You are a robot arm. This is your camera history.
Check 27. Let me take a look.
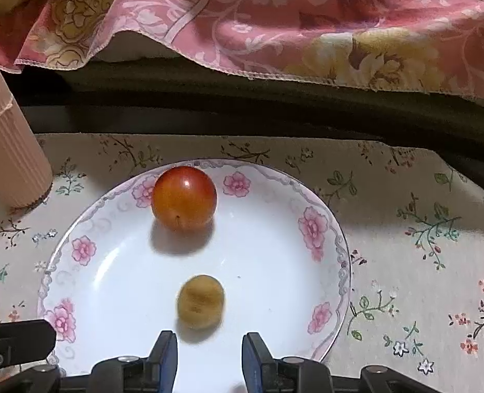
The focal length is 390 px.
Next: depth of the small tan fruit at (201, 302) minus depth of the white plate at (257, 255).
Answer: around -4.1 cm
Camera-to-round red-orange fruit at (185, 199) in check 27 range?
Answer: around 22.8 cm
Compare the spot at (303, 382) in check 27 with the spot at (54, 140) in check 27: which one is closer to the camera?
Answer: the spot at (303, 382) in check 27
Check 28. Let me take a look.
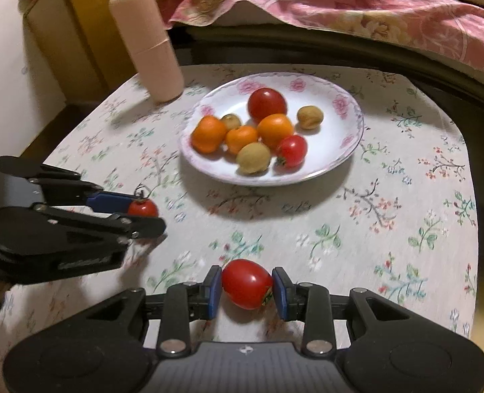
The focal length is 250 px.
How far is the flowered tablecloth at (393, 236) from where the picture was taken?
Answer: around 16.9 cm
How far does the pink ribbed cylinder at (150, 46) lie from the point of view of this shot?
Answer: around 27.3 cm
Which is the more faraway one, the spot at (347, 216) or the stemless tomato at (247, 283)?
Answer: the spot at (347, 216)
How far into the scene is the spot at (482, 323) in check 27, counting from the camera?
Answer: around 19.0 cm
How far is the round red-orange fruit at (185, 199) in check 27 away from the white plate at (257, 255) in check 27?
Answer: around 5.7 cm
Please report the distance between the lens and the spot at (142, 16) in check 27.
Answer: around 22.1 cm
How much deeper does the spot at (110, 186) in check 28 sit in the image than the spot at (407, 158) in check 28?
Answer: around 5.5 cm
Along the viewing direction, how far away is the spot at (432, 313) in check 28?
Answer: around 12.5 cm
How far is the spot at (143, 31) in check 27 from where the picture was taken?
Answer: around 21.9 cm
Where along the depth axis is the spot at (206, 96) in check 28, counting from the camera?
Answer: around 27.7 cm
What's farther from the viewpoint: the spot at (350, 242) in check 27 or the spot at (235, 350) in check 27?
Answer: the spot at (350, 242) in check 27
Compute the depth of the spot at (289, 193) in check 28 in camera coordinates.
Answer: around 21.3 cm
